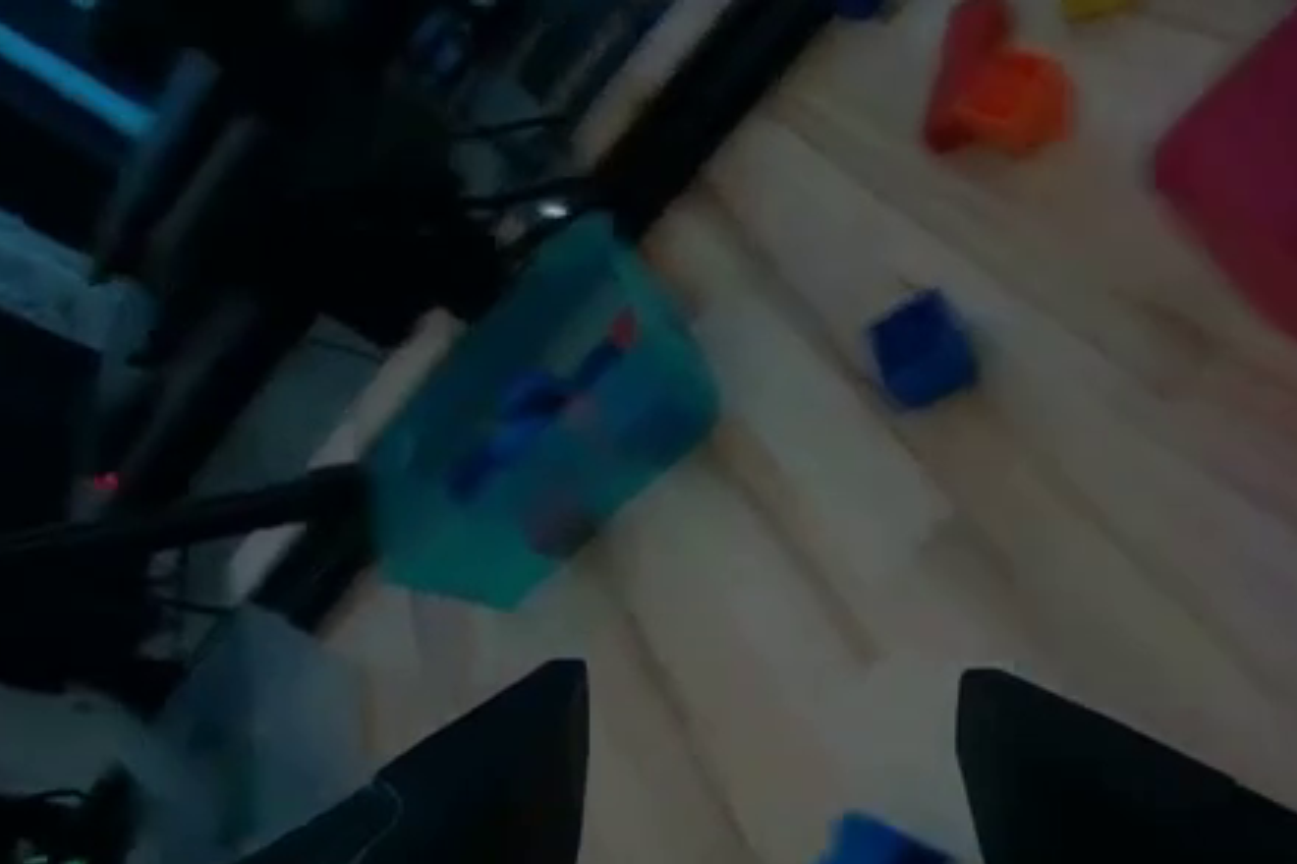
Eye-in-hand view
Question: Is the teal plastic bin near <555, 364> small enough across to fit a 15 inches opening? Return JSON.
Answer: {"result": true}

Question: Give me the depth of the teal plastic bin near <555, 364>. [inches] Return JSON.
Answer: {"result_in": 21.2}

